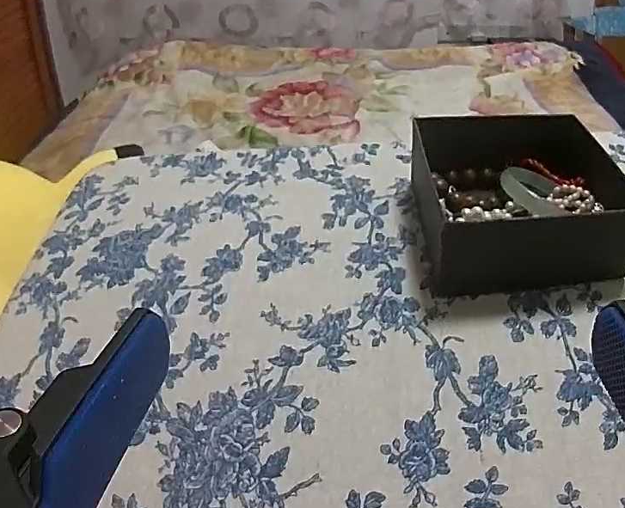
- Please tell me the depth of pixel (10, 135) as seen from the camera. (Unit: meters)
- Approximately 1.03 meters
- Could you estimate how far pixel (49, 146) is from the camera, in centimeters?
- Approximately 99 centimeters
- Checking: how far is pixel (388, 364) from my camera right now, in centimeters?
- Approximately 28 centimeters
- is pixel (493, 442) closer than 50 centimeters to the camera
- Yep
